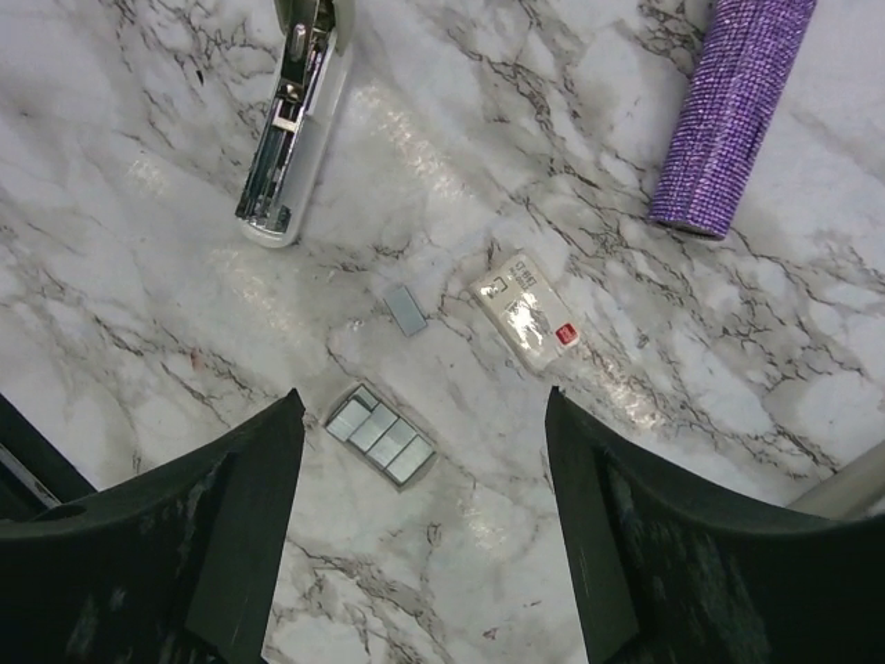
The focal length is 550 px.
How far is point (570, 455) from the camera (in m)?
0.116
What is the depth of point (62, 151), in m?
0.263
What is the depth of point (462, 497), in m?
0.292
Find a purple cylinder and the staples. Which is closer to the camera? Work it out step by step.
Purple cylinder: at (726, 112), depth: about 23.1 cm
Staples: at (404, 309), depth: about 27.2 cm
Compare the depths: 23.1 < 27.2
Answer: purple cylinder
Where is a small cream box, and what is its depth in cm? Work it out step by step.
Position in the image: (524, 309)
Edges: (495, 267), (560, 357)
Apparent span = sqrt((560 - 495)^2 + (357 - 267)^2) = 111 px
Physical span: about 5.4 cm
Depth = focal length * physical span / apparent span = 550 * 5.4 / 111 = 26.8 cm
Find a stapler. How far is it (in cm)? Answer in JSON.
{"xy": [292, 125], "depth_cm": 23.7}
